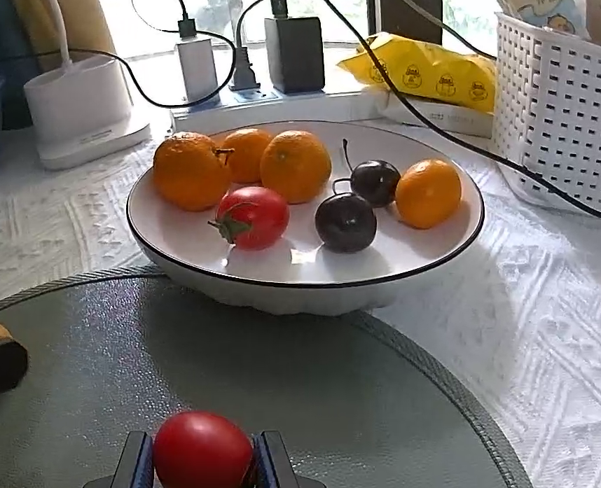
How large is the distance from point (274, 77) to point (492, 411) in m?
0.31

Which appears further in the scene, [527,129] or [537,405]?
[527,129]

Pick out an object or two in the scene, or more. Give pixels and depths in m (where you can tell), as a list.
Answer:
- power strip (265, 101): 0.339 m
- white perforated basket (566, 111)
- yellow packet (426, 62): 0.331 m

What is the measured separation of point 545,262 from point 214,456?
19.7cm

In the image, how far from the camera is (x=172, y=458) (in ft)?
0.32

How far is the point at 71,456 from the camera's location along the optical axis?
12.0cm

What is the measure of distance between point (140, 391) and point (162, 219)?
95mm

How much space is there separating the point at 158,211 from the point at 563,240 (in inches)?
9.07

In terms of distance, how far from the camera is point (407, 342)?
0.546ft

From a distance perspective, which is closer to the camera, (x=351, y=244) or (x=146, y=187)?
(x=351, y=244)

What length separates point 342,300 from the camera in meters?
0.15

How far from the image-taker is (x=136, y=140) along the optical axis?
1.129 feet

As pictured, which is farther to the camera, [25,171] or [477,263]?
[25,171]

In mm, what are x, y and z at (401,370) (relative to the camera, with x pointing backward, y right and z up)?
(-155, 39, -45)

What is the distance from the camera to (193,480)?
0.309 feet

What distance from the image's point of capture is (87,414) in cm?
13.5

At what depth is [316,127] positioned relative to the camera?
0.28 metres

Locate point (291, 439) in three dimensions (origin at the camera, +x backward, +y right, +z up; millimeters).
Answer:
(-131, -1, -63)
